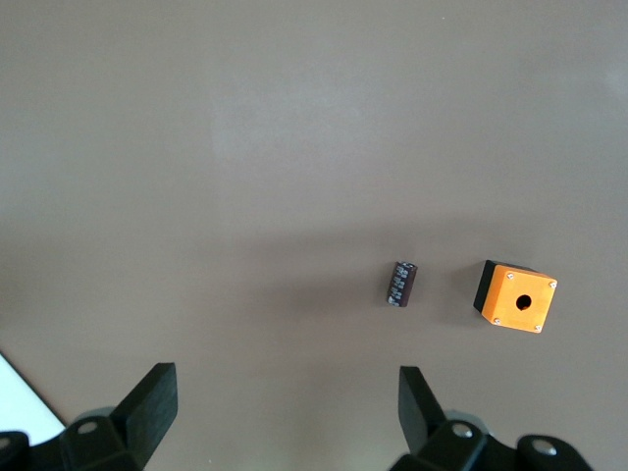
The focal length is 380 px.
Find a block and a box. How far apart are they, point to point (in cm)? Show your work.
Block: pixel (401, 283), depth ≈ 54.7 cm
Box: pixel (515, 297), depth ≈ 51.1 cm
Gap in the image plane ≈ 14.7 cm
Depth gap = 54.7 − 51.1 = 3.6 cm
Straight-line distance = √(gap in the image plane² + depth gap²) = √(14.7² + 3.6²) = 15.1 cm
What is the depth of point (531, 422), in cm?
61.8
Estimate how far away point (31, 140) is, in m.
0.533
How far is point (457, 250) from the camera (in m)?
0.564
